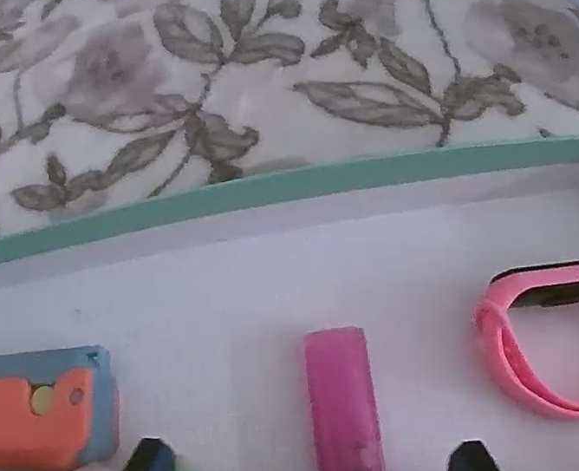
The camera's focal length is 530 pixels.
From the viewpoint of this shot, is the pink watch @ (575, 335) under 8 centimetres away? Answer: Nope.
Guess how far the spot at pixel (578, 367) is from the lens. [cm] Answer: It's about 15.2 centimetres away.
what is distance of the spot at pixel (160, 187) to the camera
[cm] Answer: It's about 21.6 centimetres away.
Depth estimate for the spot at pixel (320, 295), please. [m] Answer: I'd estimate 0.179 metres.
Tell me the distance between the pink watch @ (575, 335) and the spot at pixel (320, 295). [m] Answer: That's roughly 0.089 metres.
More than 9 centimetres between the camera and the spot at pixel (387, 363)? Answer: Yep.
